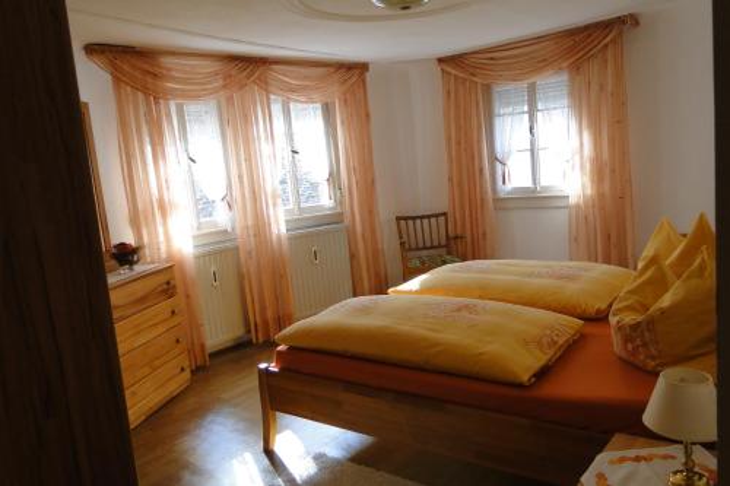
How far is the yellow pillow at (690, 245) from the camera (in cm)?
209.4
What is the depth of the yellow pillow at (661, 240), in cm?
232.0
